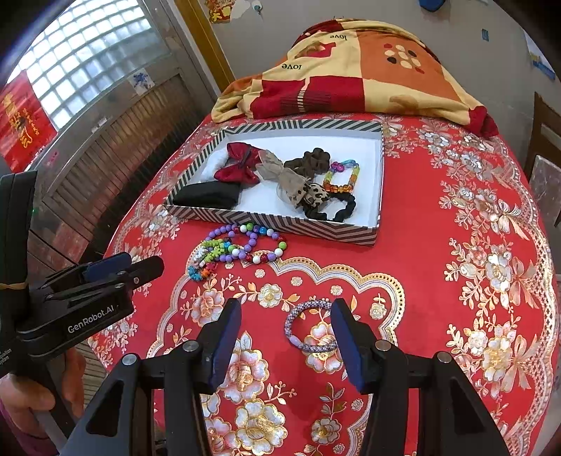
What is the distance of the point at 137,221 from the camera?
39.9 cm

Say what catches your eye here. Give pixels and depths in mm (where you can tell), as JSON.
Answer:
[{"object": "lilac woven bracelet", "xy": [310, 328]}, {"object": "striped box", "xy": [274, 221], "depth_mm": 252}, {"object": "rainbow bracelet", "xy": [342, 177]}]

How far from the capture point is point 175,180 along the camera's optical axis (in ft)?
1.410

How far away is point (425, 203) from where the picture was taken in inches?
9.33

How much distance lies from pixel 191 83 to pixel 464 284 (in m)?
0.963

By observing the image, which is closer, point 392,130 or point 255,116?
point 392,130

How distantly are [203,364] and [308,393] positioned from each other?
149 millimetres

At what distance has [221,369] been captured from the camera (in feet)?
0.244

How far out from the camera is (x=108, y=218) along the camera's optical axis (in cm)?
47.4

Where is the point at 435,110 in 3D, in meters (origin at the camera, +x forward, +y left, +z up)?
(0.305, -0.330, 0.297)

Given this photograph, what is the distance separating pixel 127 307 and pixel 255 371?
0.472 feet

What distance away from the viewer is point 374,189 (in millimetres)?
266

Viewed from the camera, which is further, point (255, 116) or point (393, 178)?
point (255, 116)

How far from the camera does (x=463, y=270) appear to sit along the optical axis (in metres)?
0.181

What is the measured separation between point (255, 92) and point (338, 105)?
230 mm

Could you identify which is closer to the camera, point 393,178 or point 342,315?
point 342,315

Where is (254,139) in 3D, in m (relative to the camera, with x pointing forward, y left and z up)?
(0.412, 0.060, 0.230)

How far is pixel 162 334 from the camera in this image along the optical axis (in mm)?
244
